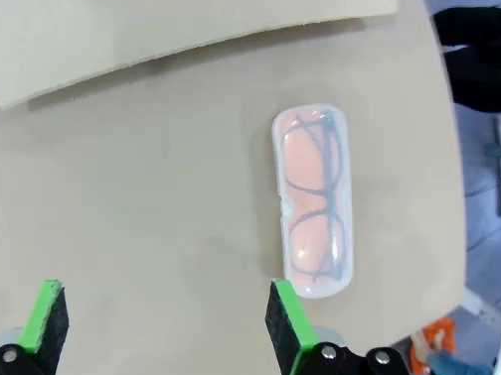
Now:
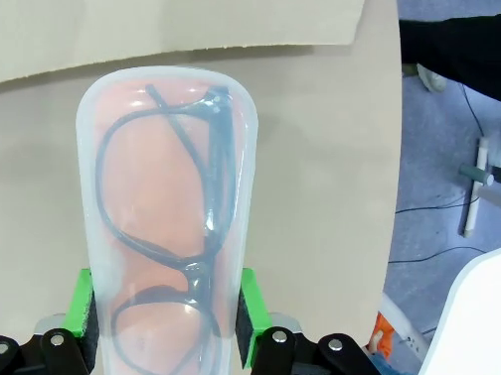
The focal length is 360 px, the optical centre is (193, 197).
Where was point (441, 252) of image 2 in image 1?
[486, 237]
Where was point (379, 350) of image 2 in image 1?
[443, 347]
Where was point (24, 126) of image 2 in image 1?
[123, 120]
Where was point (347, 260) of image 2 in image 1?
[431, 213]
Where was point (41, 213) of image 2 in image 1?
[147, 207]
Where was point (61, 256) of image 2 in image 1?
[170, 250]
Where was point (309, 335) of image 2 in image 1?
[411, 298]
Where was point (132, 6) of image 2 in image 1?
out of view
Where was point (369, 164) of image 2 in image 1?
[430, 117]
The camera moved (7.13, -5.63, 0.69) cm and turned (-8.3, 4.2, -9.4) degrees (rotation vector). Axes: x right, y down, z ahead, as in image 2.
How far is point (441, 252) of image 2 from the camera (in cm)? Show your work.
Same point in image 1: (486, 237)
Lens distortion: too large to triangulate
Depth by eye ≈ 151.6 cm
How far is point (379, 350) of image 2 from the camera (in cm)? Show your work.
Same point in image 1: (443, 347)
Lens distortion: too large to triangulate
Depth by eye ≈ 161.6 cm
